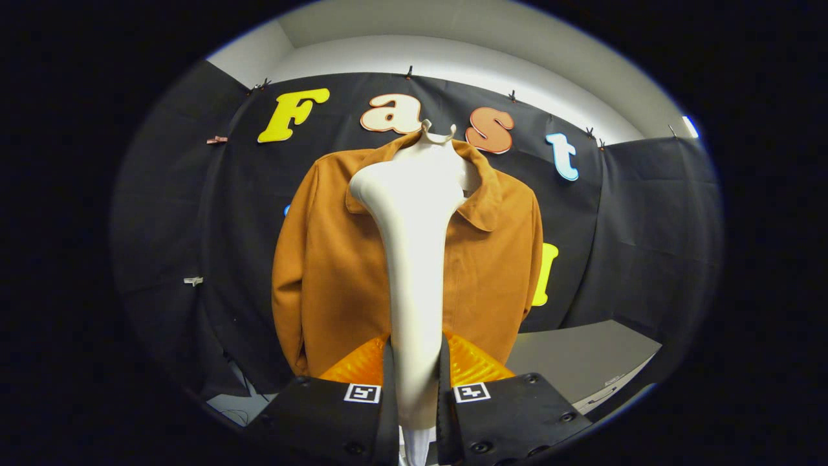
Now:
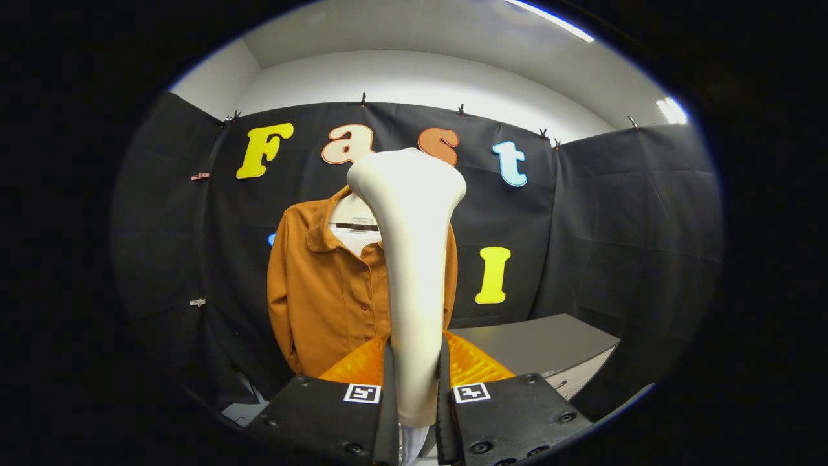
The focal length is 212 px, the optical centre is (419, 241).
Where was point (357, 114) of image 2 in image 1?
[403, 86]
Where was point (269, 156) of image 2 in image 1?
[298, 120]
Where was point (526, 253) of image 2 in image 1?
[572, 253]
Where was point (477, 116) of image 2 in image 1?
[528, 104]
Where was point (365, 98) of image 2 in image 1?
[411, 71]
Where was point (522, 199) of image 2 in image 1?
[572, 195]
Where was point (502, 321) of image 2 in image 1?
[538, 327]
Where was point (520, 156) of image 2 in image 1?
[571, 150]
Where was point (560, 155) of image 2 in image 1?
[605, 155]
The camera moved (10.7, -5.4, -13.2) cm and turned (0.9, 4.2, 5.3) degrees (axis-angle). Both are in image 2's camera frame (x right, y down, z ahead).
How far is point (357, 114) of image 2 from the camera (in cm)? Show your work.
Match in image 1: (403, 86)
Lens distortion: too large to triangulate
Estimated depth ≈ 79.3 cm
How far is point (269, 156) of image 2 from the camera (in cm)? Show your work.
Match in image 1: (298, 120)
Lens distortion: too large to triangulate
Estimated depth ≈ 71.3 cm
